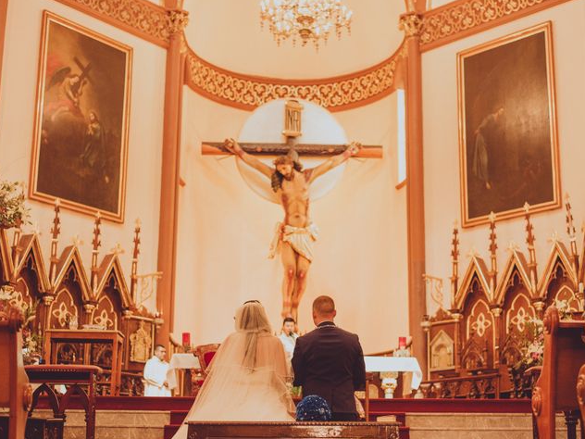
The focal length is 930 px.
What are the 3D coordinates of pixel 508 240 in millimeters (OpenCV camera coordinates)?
(3455, 333, 14848)

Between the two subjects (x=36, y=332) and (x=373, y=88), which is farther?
(x=373, y=88)

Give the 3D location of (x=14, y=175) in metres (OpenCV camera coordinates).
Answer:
(-4.22, -0.67, 14.08)

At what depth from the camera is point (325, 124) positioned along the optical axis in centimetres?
1709

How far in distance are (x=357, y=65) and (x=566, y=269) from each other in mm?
6964

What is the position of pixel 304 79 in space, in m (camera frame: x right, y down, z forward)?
(0.25, -2.86, 18.92)

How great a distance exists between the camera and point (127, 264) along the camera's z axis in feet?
50.2

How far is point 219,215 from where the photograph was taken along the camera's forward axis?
17.9 metres

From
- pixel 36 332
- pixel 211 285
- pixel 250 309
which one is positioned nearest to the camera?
pixel 250 309

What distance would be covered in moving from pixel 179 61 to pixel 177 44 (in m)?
0.31

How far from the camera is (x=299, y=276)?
15.5m

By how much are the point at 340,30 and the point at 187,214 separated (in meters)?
4.84

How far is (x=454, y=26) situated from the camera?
16.5 m

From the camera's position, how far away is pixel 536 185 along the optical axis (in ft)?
48.2

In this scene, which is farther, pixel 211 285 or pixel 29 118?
pixel 211 285

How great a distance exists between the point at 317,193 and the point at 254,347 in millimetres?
9881

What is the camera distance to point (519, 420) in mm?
9770

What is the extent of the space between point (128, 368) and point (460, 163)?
6.46 m

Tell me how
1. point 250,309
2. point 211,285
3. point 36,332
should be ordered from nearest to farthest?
point 250,309 < point 36,332 < point 211,285

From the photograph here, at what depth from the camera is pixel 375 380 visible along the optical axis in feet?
45.1

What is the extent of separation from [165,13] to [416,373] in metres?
8.12

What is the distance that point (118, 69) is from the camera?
16.0m
